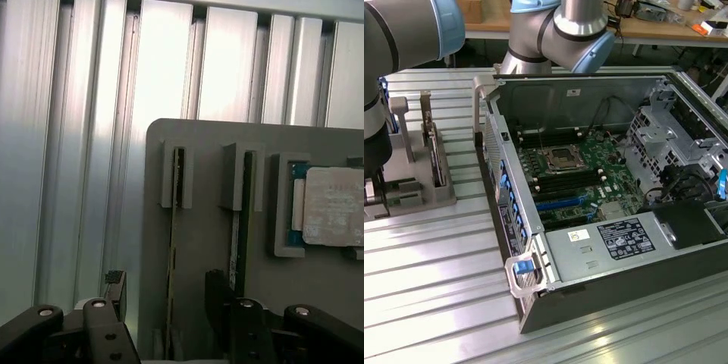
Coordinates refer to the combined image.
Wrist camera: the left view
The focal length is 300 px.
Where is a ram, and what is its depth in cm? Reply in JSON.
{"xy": [173, 258], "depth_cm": 16.7}
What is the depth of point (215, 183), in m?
0.173
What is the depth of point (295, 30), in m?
0.183
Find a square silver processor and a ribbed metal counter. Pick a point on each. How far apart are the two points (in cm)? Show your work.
Square silver processor: pixel (339, 206), depth ≈ 16.3 cm
Ribbed metal counter: pixel (23, 190), depth ≈ 17.8 cm
Gap in the image plane ≈ 18.0 cm
Depth gap = 17.8 - 16.3 = 1.5 cm
Straight-line distance = sqrt(gap in the image plane^2 + depth gap^2) = sqrt(18.0^2 + 1.5^2) = 18.1 cm
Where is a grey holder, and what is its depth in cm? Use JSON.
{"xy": [204, 227], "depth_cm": 17.3}
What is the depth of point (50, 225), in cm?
17.9
